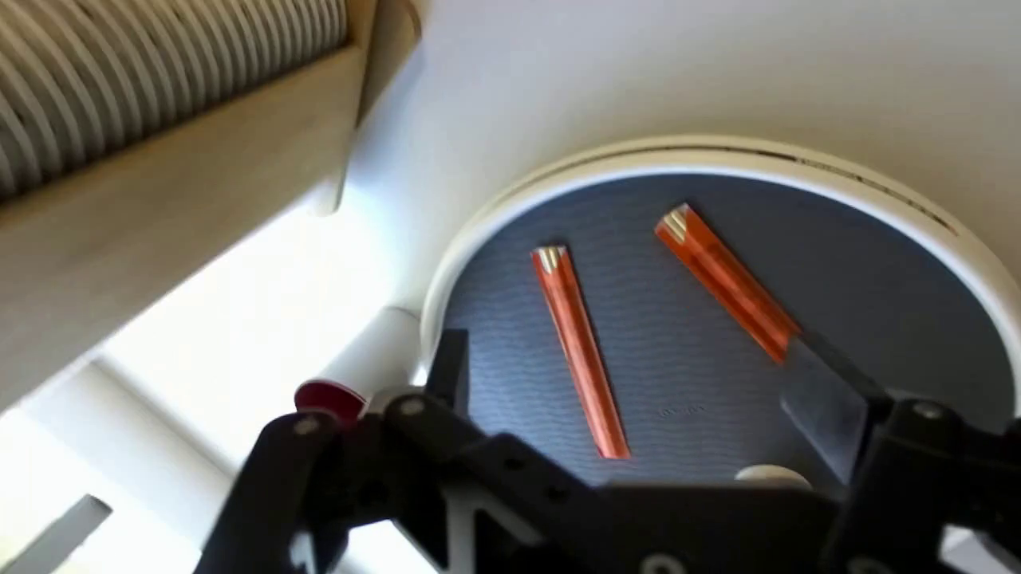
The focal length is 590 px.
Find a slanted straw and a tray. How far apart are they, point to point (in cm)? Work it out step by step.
Slanted straw: pixel (723, 274), depth ~ 38.0 cm
Tray: pixel (885, 270), depth ~ 34.7 cm
Gap across the image ~ 8.4 cm
Depth gap = 38.0 - 34.7 = 3.3 cm
Total distance = sqrt(gap across the image**2 + depth gap**2) = sqrt(8.4**2 + 3.3**2) = 9.0 cm
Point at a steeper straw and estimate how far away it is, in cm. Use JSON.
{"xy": [580, 351], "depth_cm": 47.0}
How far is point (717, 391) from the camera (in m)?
0.445
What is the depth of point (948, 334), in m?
0.357
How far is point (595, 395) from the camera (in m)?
0.492
